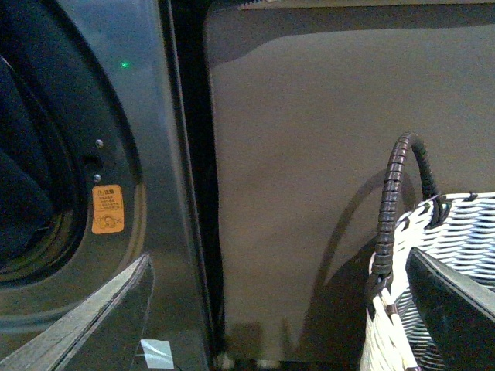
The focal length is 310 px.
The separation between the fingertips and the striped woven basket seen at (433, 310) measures 4.8 centimetres.
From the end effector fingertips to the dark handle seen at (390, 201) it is 13.3 centimetres.
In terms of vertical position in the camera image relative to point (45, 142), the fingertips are further down.
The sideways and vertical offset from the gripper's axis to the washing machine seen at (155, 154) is 9.7 centimetres left and 5.0 centimetres down.
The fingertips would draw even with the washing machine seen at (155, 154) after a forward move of 19.7 centimetres.
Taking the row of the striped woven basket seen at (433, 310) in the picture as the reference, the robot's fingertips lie above it.
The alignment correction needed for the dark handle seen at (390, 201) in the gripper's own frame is 8.5 centimetres right and 3.8 centimetres down.
